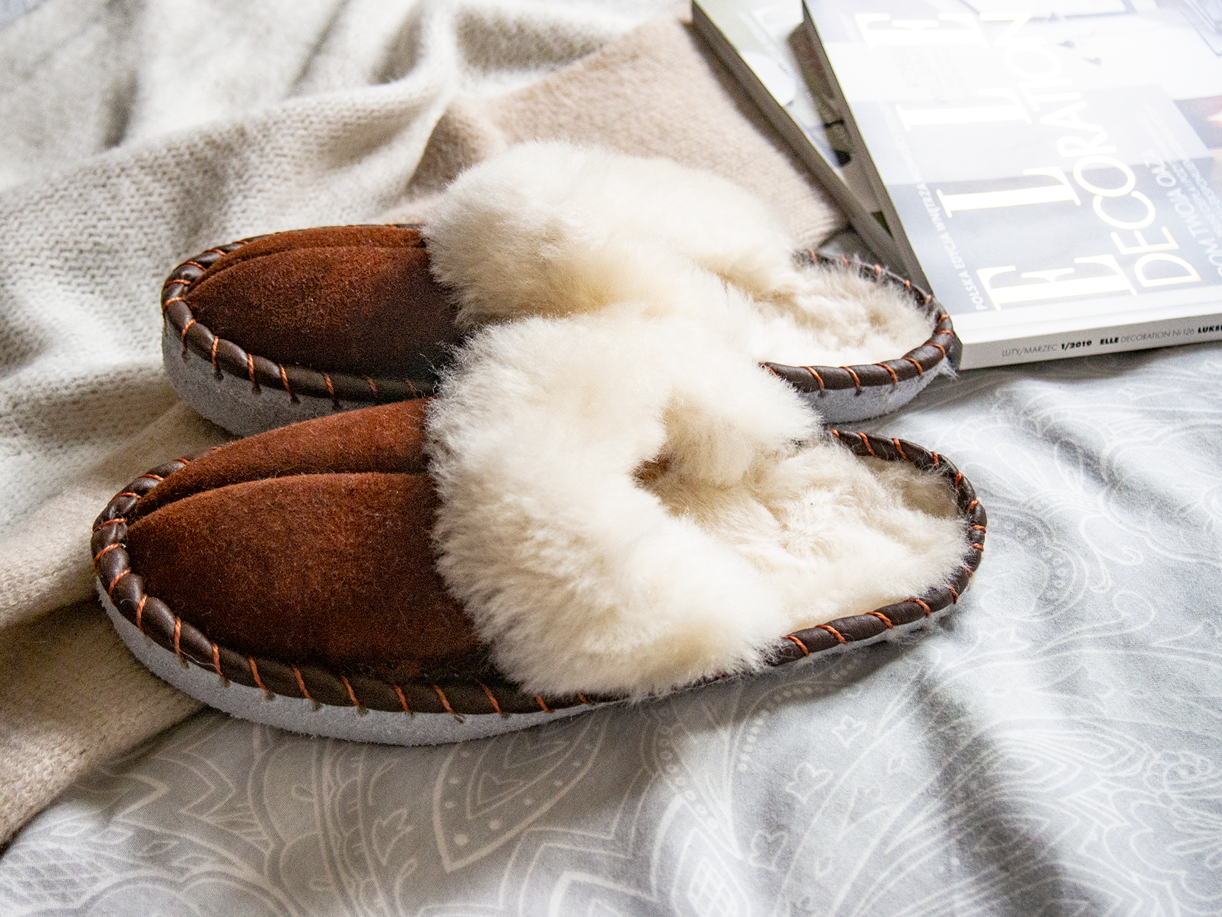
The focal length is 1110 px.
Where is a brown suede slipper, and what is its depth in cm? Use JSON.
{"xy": [366, 586], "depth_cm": 30.7}
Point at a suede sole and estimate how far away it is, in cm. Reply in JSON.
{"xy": [445, 699], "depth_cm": 30.7}
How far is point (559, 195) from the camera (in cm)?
37.3
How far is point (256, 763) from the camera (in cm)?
31.7
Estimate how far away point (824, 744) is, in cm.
31.7
